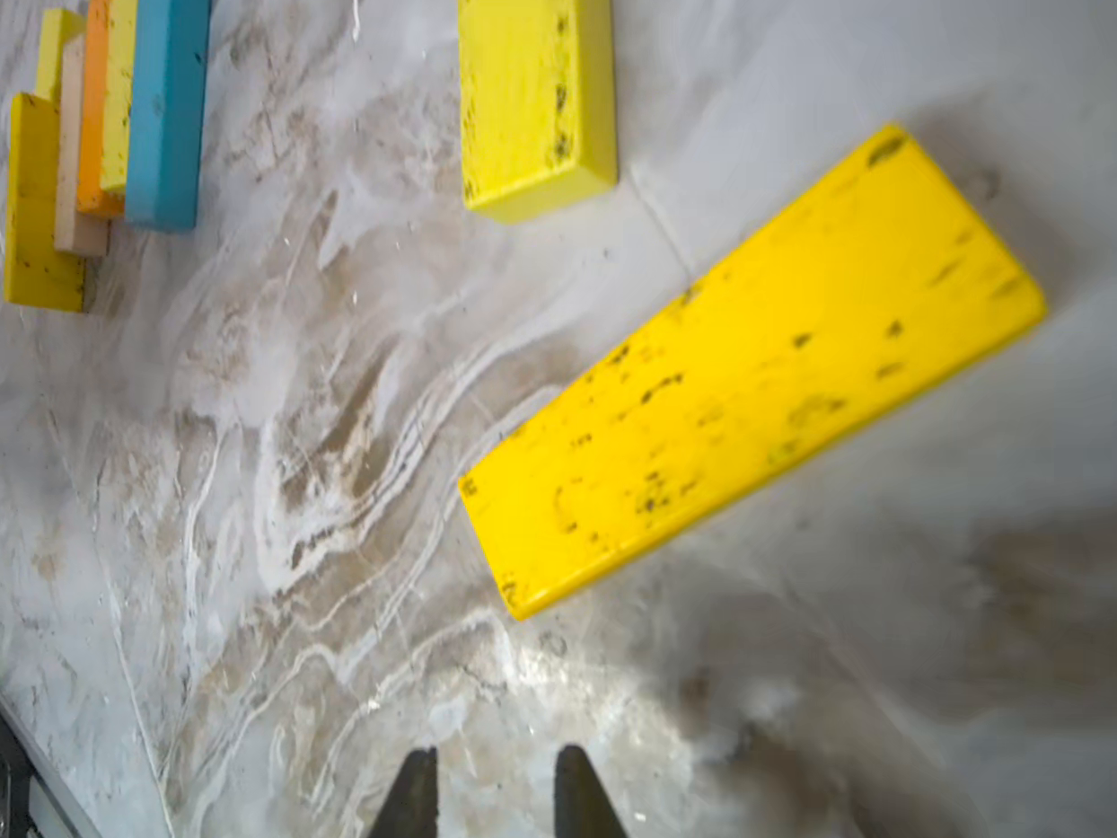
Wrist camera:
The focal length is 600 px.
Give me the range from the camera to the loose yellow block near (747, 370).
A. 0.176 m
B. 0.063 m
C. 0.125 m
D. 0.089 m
D
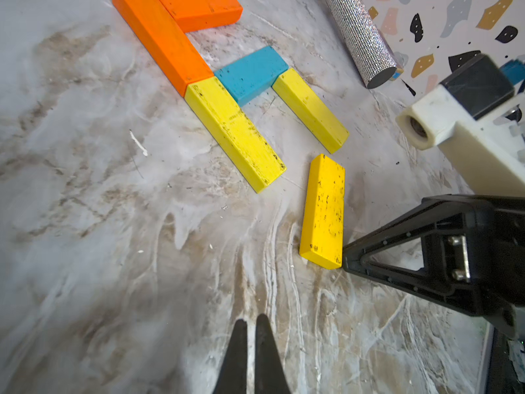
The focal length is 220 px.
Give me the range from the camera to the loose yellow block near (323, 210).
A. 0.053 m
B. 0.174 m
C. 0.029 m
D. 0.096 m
B
